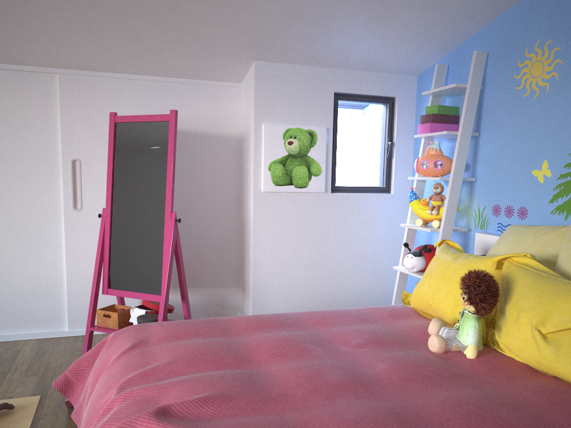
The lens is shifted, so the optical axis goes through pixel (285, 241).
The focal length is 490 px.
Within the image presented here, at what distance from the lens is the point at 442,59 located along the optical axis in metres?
3.27

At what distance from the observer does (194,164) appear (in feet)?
11.4

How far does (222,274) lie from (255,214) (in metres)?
0.62

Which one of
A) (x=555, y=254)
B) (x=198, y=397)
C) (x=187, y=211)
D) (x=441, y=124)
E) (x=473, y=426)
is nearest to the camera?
(x=473, y=426)

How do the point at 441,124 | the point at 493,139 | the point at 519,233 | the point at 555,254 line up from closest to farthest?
the point at 555,254 < the point at 519,233 < the point at 493,139 < the point at 441,124

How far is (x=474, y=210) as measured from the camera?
3.01 meters

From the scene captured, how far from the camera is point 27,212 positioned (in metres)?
3.21

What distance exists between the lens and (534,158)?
8.43 ft

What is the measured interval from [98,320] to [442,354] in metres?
2.12

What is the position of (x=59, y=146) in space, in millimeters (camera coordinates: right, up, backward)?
(-1473, 618, -3217)

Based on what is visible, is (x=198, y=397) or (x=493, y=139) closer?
(x=198, y=397)

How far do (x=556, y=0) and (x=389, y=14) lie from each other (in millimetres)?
811

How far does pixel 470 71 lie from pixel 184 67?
1.77 meters

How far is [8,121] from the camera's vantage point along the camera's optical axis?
10.2ft

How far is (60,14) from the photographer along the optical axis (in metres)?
2.53

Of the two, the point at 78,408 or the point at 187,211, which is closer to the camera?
the point at 78,408

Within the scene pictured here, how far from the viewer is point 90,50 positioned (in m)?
2.92

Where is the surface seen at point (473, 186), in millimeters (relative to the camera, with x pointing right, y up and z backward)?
(1146, 331, -3017)

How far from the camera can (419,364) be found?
170cm

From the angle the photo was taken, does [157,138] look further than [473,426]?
Yes

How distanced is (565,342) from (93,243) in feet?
9.29

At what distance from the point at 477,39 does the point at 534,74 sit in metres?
0.54

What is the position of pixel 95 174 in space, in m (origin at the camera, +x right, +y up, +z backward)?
(-1.27, 0.45, -3.29)
